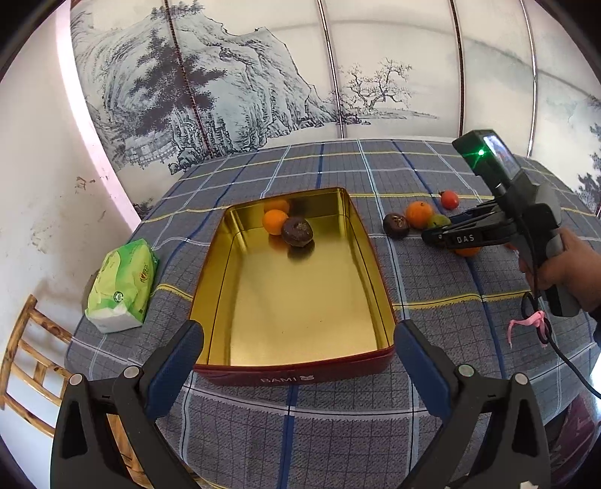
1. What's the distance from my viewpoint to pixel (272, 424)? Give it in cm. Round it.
16 cm or so.
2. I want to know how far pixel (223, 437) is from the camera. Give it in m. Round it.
I'd say 0.15 m.
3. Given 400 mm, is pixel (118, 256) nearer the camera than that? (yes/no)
yes
